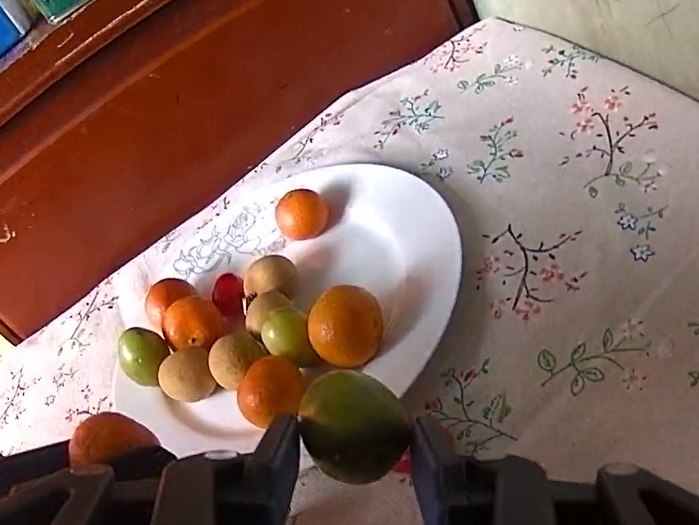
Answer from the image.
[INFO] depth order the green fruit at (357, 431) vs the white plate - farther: The white plate.
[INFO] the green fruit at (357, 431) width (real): 0.027 metres.
